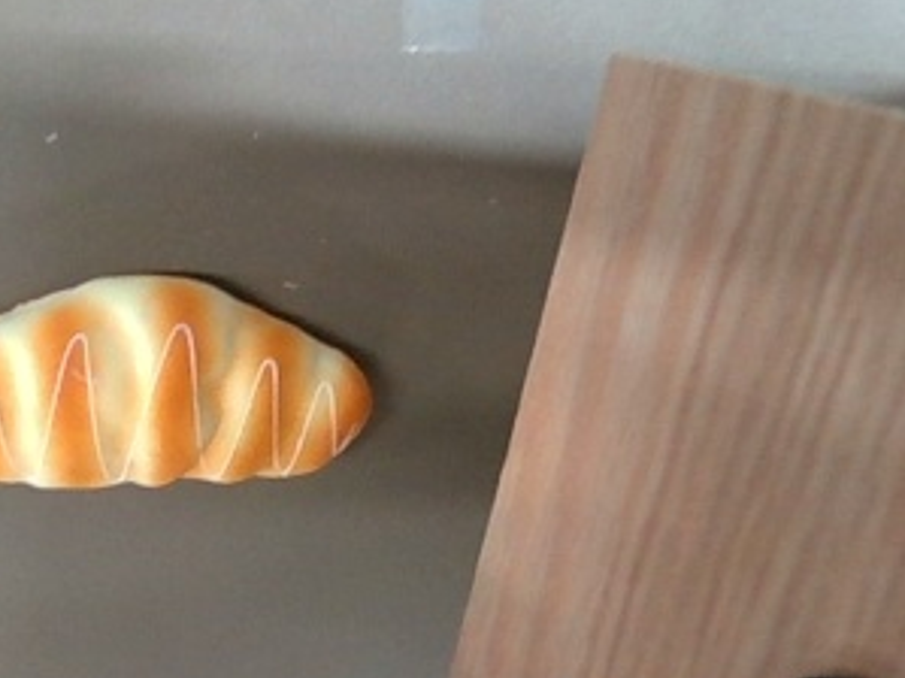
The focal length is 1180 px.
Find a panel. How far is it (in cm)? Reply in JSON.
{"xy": [873, 503], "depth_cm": 13.8}
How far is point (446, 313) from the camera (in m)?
0.38
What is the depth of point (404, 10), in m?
0.34
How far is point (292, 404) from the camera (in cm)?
34.6
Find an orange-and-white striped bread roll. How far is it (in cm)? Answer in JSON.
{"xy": [134, 385], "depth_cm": 32.3}
